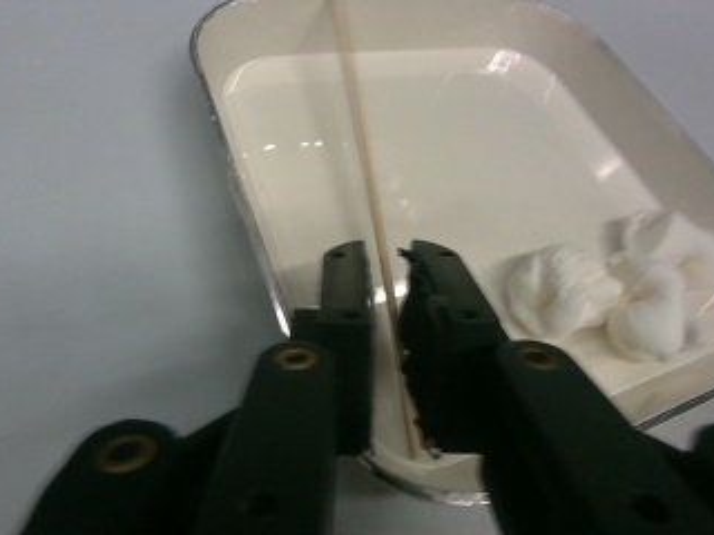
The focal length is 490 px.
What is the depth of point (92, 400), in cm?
9.8
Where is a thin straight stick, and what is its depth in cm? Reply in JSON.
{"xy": [355, 121], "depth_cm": 15.5}
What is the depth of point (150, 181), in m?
0.13
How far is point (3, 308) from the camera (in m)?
0.10
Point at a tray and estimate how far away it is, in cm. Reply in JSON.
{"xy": [527, 146], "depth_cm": 16.7}
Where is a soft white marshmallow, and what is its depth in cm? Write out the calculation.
Pixel: (563, 293)
Endpoints: (508, 305), (607, 276)
Apparent size = √((607 - 508)² + (305 - 276)²) = 103 px
Actual size ≈ 2.8 cm
Distance = focal length × actual size / apparent size = 490 × 2.8 / 103 = 13.3 cm
